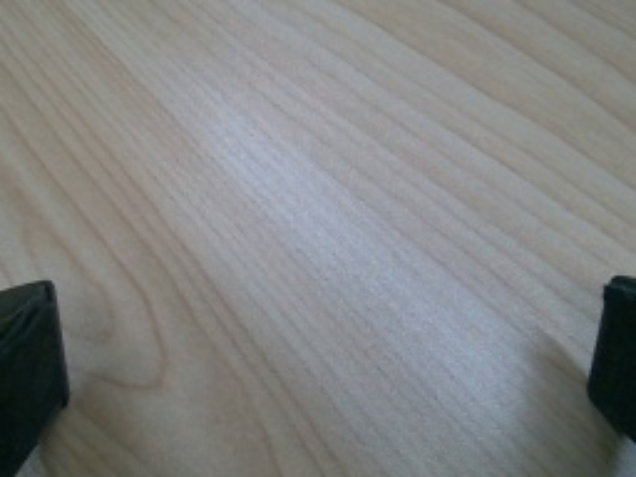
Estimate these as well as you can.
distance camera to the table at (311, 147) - 12 cm
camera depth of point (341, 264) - 11 cm
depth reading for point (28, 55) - 13 cm
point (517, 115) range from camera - 13 cm
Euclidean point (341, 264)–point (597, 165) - 6 cm
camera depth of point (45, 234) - 11 cm
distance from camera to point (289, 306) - 10 cm
